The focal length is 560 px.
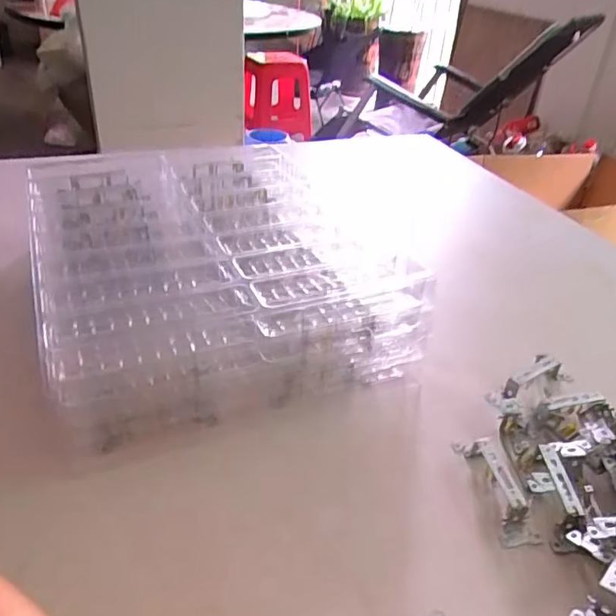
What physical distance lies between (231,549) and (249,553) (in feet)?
0.043

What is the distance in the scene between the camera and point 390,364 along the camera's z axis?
0.575m

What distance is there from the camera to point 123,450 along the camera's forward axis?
0.481m

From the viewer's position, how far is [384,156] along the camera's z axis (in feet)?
4.472

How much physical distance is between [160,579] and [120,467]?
110 mm

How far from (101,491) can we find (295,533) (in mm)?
158

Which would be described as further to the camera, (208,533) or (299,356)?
(299,356)

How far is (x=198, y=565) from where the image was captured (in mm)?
401

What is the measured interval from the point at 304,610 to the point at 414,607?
0.247 feet

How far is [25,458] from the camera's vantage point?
460 mm

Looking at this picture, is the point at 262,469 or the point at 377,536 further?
the point at 262,469

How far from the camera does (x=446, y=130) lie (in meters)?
2.718

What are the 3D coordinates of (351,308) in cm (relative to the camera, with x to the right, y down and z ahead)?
(4.1, 0.1, 52.7)

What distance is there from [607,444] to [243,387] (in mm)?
319

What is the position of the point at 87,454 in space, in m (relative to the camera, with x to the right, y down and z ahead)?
(-0.186, 0.123, 0.474)

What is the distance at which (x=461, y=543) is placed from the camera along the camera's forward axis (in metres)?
0.432

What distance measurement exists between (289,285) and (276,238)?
11.9 centimetres

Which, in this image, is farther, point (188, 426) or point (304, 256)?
point (304, 256)

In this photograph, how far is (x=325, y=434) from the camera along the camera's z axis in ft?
1.669

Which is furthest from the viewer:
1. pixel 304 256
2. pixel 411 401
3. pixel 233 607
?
pixel 304 256

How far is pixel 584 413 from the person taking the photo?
547 millimetres

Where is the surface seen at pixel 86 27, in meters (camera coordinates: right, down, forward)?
(-0.654, -0.830, 1.663)

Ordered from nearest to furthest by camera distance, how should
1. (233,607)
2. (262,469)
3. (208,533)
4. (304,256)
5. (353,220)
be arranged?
(233,607) → (208,533) → (262,469) → (304,256) → (353,220)
